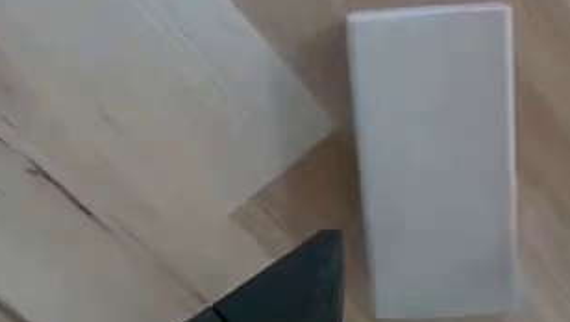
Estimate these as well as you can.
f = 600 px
Question: please estimate depth for the plain wood bar seen at (x=432, y=160)
Answer: Its depth is about 11.4 cm.

Question: please estimate depth for the spot at pixel (x=174, y=185)
Answer: Its depth is about 14.3 cm.

Question: please estimate depth for the spot at pixel (x=491, y=178)
Answer: Its depth is about 11.2 cm.

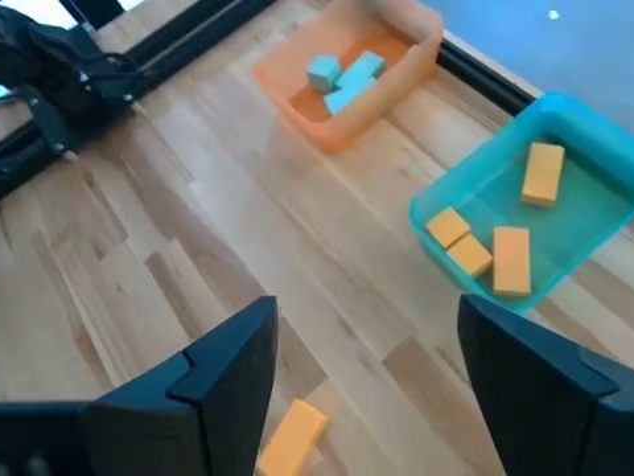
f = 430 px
Question: please estimate depth for the spot at pixel (x=4, y=216)
Answer: Its depth is about 56.2 cm.

Question: please estimate depth for the teal bin seen at (x=581, y=212)
Answer: Its depth is about 39.3 cm.

Question: please estimate depth for the spot at pixel (x=543, y=28)
Answer: Its depth is about 165.8 cm.

